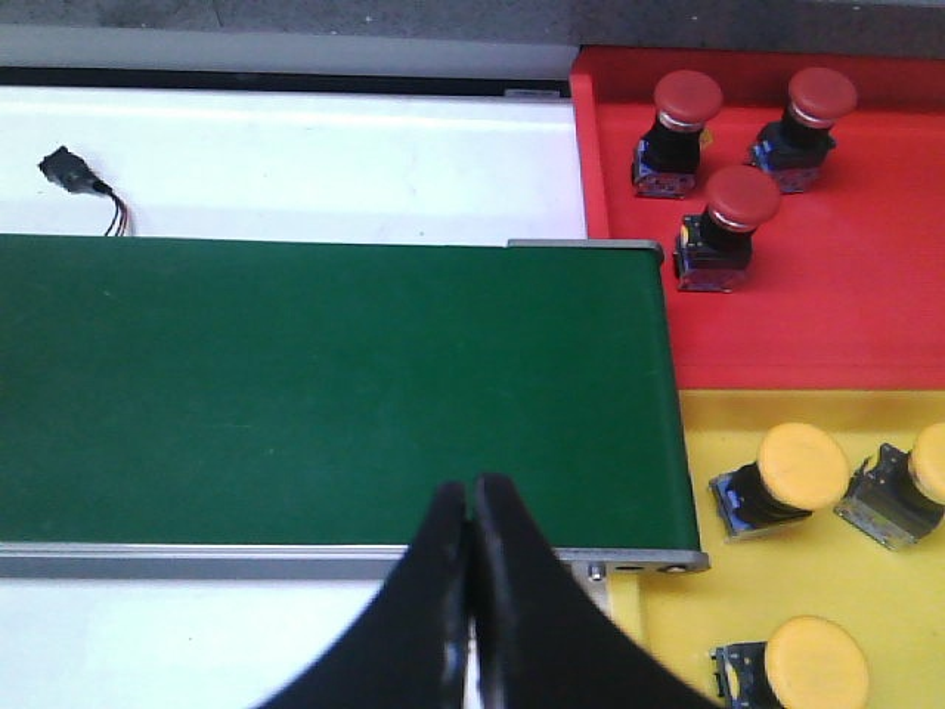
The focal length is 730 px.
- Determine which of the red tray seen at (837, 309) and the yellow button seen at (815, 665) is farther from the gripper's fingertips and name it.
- the red tray
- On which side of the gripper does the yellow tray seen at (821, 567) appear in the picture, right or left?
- right
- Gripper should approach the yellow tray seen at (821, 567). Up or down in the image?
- down
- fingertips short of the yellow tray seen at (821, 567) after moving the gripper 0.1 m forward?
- yes
